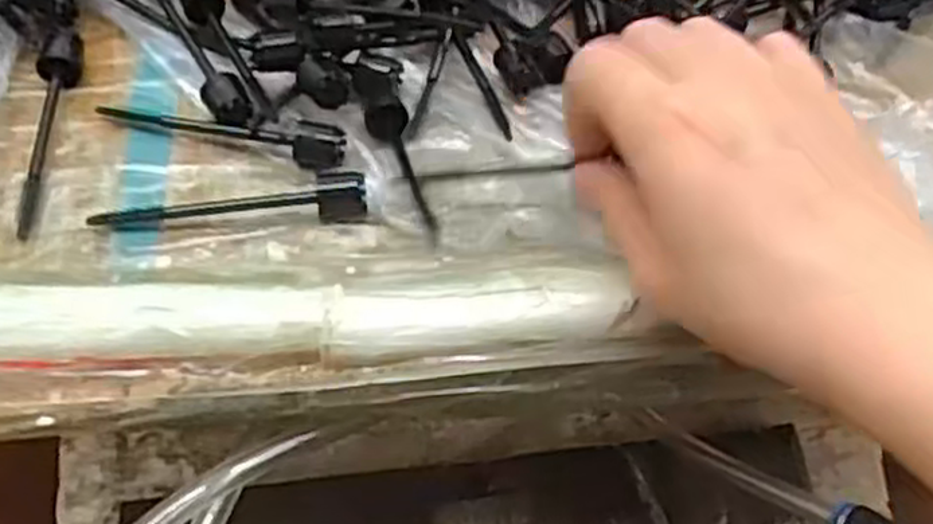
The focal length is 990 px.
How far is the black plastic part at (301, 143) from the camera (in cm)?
34.2
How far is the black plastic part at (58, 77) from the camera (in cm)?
33.7
